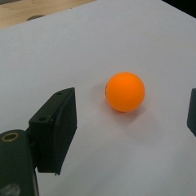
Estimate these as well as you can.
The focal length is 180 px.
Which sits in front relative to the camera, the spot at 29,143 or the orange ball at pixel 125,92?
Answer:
spot at 29,143
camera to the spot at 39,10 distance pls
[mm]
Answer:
341
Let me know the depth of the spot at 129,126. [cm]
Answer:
17.8
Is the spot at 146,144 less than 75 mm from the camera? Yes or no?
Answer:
No
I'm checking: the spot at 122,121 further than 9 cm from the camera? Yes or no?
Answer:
Yes
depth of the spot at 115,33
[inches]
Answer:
11.0
